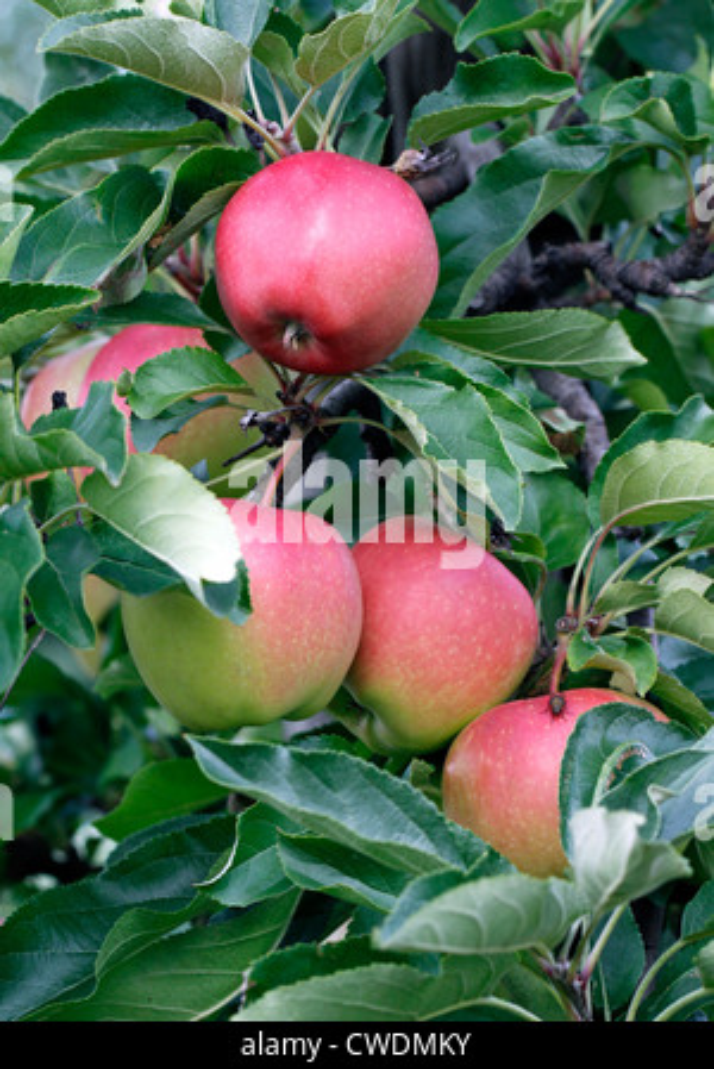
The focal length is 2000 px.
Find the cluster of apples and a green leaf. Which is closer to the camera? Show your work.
Cluster of apples: at (303, 574), depth ≈ 64.2 cm
Green leaf: at (341, 801), depth ≈ 57.5 cm
Comparison: 57.5 < 64.2
Closer to the camera: green leaf
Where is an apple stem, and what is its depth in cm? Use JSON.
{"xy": [558, 677], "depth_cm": 67.8}
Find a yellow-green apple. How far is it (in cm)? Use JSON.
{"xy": [267, 639], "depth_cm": 63.6}
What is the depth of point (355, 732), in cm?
72.3
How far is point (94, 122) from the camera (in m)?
0.68
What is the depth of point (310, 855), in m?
0.60
